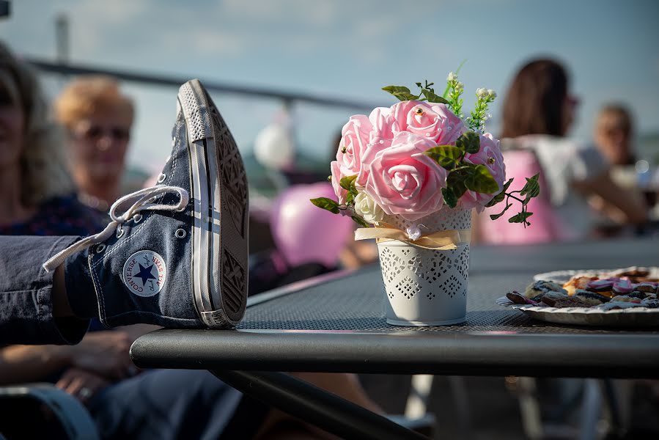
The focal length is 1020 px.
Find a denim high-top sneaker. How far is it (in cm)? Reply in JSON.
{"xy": [171, 236], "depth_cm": 102.1}
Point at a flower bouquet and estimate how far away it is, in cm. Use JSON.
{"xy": [421, 193], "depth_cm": 95.9}
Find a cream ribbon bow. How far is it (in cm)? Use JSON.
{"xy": [419, 241], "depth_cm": 100.0}
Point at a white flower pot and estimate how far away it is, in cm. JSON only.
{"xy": [426, 274], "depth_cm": 100.4}
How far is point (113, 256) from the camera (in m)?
1.039
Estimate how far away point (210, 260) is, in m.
0.992
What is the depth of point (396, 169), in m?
0.948
